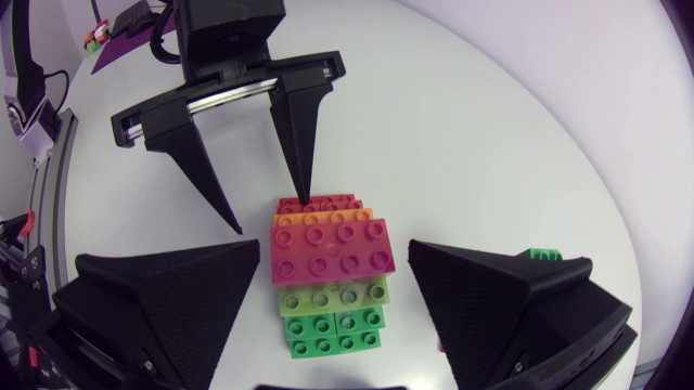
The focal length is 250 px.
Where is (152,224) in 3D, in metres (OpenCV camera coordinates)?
(-0.180, 0.041, 0.188)

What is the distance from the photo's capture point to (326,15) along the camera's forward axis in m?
0.461

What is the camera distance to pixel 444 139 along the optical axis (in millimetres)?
283

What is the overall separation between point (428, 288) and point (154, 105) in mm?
162

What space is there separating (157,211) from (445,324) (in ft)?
0.821

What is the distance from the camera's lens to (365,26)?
1.457ft

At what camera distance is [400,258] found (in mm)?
201

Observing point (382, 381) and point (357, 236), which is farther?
point (382, 381)

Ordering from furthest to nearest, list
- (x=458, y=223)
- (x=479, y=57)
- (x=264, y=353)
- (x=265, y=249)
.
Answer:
(x=479, y=57), (x=458, y=223), (x=265, y=249), (x=264, y=353)

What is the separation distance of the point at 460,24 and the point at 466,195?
53.1cm

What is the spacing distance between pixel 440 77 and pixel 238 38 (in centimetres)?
36.3

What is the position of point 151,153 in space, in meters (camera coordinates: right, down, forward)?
(-0.221, -0.035, 0.230)

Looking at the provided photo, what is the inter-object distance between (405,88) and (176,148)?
0.309 m

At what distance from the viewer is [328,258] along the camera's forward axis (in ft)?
0.343

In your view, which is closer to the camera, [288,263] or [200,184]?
[288,263]

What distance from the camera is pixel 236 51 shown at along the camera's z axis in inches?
4.53

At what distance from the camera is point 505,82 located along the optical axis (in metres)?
0.409

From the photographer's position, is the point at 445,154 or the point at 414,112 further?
the point at 414,112

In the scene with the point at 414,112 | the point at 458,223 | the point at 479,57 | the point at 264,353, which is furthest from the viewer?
the point at 479,57

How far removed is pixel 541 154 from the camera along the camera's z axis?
304mm

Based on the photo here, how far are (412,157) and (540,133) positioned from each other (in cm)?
30.7

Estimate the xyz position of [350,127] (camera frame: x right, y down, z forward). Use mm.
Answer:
(15, -63, 275)

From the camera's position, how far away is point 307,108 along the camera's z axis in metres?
0.146
